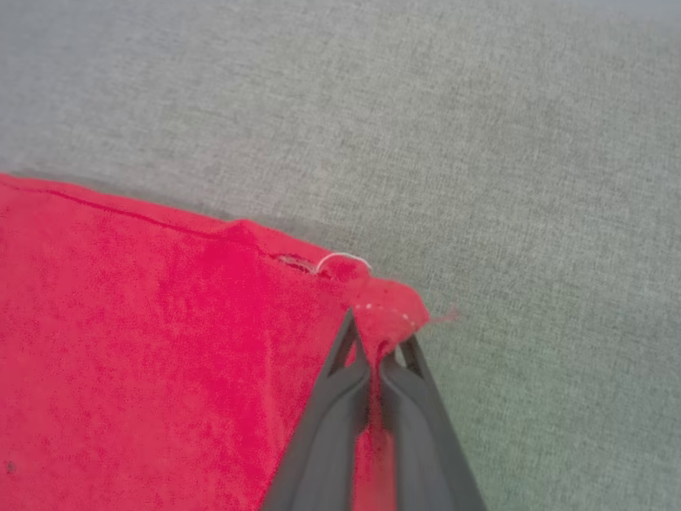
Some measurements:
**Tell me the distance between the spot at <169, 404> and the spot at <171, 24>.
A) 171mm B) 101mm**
A

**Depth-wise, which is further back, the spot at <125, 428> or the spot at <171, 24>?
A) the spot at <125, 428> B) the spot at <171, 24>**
B

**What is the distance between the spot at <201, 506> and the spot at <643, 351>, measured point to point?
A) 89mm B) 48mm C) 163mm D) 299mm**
C

